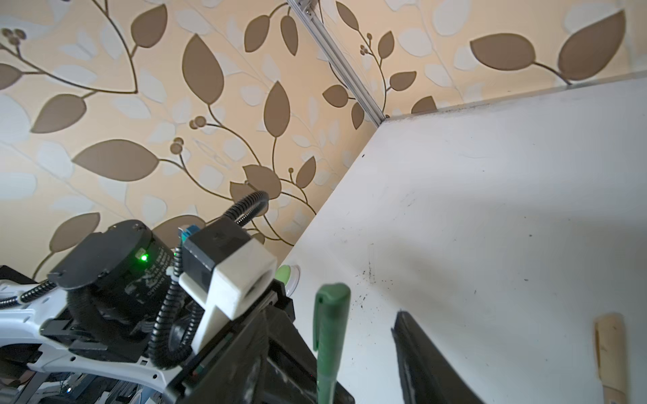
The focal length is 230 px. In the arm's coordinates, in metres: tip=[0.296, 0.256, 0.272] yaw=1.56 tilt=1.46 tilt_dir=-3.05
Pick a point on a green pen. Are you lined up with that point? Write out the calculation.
Green pen: at (333, 295)
Going straight down, the gripper lands at: (328, 325)
Offset right in the image ≈ 0.011 m
Offset up in the image ≈ 0.004 m
Image right, in the arm's axes = (cos(yaw), sin(yaw)) = (cos(1.56), sin(1.56)) = (0.011, 1.000)
Image up, in the arm's axes = (-sin(yaw), cos(yaw)) = (-1.000, 0.011)
Move = offset right * image right + offset up * image up = 0.011 * (0.011, 1.000) + 0.004 * (-1.000, 0.011) = (-0.004, 0.011) m
New position = tip + move = (0.296, 0.256) + (-0.004, 0.011) = (0.292, 0.267) m
Length of the move = sqrt((-0.004)^2 + 0.011^2) = 0.012 m
Lined up (within 0.02 m)? 0.012 < 0.02, so yes
